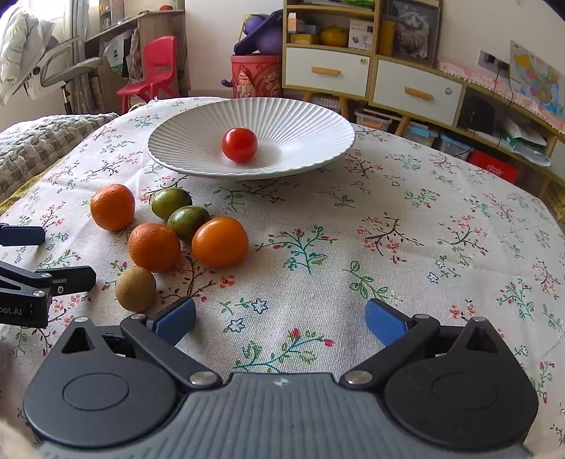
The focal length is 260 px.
Locate a red tomato with one point.
[239, 145]
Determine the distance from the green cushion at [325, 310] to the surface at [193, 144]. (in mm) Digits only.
can't see any green cushion
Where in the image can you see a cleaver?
not in the image
